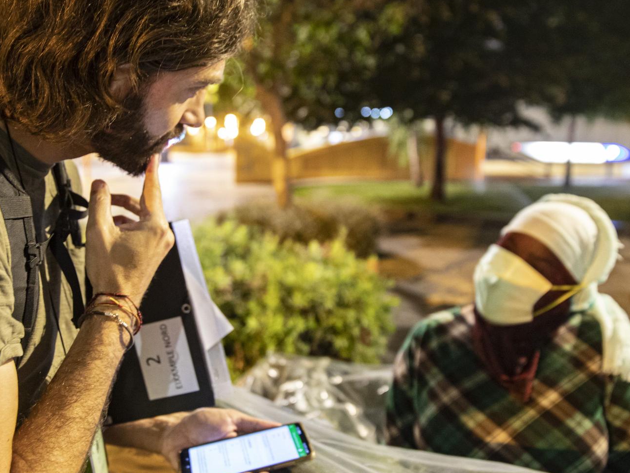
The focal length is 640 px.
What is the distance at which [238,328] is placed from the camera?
13.1ft

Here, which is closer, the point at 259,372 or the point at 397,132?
the point at 259,372

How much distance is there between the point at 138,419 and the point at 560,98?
1435cm

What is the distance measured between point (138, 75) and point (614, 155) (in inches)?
1059

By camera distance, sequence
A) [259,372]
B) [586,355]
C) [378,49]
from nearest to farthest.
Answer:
[586,355]
[259,372]
[378,49]

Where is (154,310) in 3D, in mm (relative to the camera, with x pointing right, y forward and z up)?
(-396, 1576, -182)

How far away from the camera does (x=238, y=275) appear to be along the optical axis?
13.9 ft

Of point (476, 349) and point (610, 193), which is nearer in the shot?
point (476, 349)

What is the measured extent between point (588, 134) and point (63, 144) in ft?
88.8

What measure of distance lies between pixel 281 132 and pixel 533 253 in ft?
25.4

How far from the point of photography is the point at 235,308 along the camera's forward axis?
4.04m

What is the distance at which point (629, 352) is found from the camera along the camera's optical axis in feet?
7.55

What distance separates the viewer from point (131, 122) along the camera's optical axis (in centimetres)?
126

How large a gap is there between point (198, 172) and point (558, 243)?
919 inches

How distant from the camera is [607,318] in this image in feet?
7.93

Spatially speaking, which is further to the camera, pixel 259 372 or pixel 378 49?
pixel 378 49

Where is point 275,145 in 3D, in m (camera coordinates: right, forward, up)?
(-0.63, 10.12, 1.44)

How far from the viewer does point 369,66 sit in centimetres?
1190

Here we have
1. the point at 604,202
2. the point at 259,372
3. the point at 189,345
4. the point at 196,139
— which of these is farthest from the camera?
the point at 196,139

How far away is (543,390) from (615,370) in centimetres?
25

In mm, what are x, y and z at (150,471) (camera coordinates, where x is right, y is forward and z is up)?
(-457, 1784, -653)

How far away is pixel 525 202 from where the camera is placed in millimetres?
17227

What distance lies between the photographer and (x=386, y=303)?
465 cm
